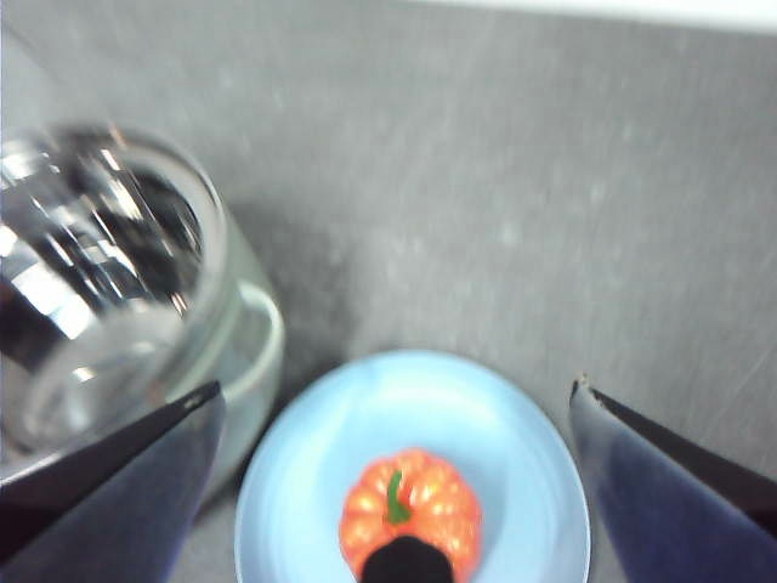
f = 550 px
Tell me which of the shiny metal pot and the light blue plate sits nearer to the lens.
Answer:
The light blue plate.
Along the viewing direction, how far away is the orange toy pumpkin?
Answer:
0.287 m.
